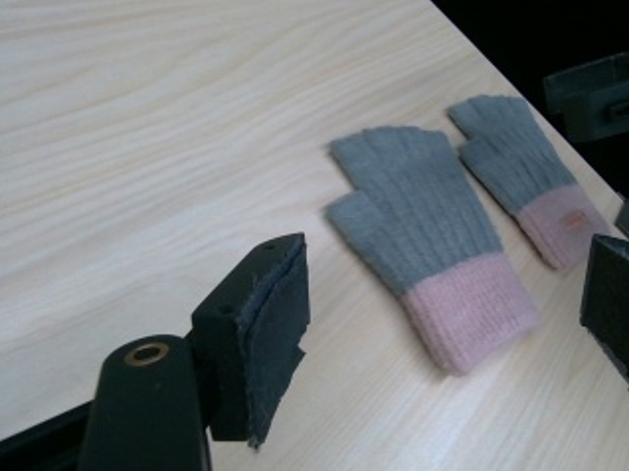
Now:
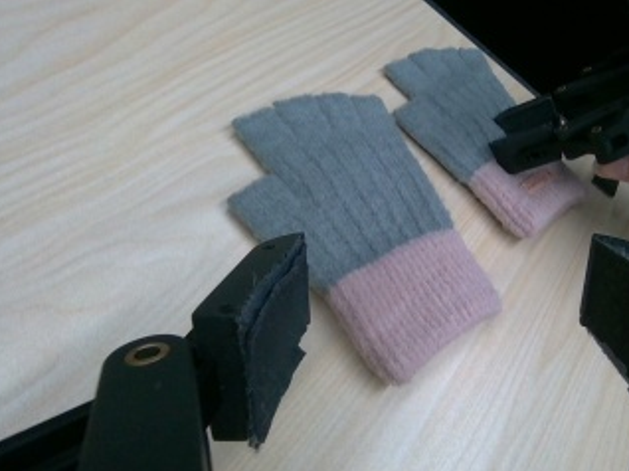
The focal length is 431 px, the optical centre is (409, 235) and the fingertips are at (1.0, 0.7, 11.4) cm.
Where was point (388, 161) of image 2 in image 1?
[452, 189]
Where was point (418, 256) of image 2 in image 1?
[476, 272]
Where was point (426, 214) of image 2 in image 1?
[482, 238]
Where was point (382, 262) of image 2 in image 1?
[449, 274]
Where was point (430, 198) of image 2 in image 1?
[485, 225]
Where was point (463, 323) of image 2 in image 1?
[512, 331]
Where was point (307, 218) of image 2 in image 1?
[389, 230]
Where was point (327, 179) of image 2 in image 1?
[405, 199]
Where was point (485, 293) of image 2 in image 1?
[529, 309]
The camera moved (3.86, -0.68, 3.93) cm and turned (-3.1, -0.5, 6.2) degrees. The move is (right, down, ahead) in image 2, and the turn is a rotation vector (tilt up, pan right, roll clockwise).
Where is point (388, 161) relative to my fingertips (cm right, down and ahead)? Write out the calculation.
In image 1: (452, 189)
Lens distortion: small
With the camera's turn undone = (452, 189) rotated by (3.1, 0.5, -6.2) degrees = (450, 161)
Parallax in x = 450 - 388 = 62 px
Pixels from centre = 450 - 409 = 41 px
Depth = (focal length × move right - pixels from centre × move ahead) / parallax = (431 × 3.86 - 41 × 3.93) / 62 = (1663.66 - 161.13) / 62 = 1502.53 / 62 = 24.2 cm
Right of the camera = (x - centre x) × depth / focal length = (388 - 409) × 24.2 / 431 = -1.2 cm
Down from the camera = (y - centre y) × depth / focal length = (161 - 235) × 24.2 / 431 = -4.2 cm
From the fingertips = (right, down, depth) - fingertips = (-1.2, -4.2, 24.2) - (1.0, 0.7, 11.4) = (-2.2, -4.9, 12.8) cm
Between the fingers? no
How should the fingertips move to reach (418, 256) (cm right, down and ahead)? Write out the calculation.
In image 1: (476, 272)
Lens distortion: small
With the camera's turn undone = (476, 272) rotated by (3.1, 0.5, -6.2) degrees = (482, 241)
Parallax in x = 482 - 418 = 64 px
Pixels from centre = 482 - 409 = 73 px
Depth = (focal length × move right - pixels from centre × move ahead) / parallax = (431 × 3.86 - 73 × 3.93) / 64 = (1663.66 - 286.89) / 64 = 1376.77 / 64 = 21.5 cm
Right of the camera = (x - centre x) × depth / focal length = (418 - 409) × 21.5 / 431 = 0.4 cm
Down from the camera = (y - centre y) × depth / focal length = (256 - 235) × 21.5 / 431 = 1.0 cm
From the fingertips = (right, down, depth) - fingertips = (0.4, 1.0, 21.5) - (1.0, 0.7, 11.4) = (-0.6, 0.3, 10.1) cm
Between the fingers? no
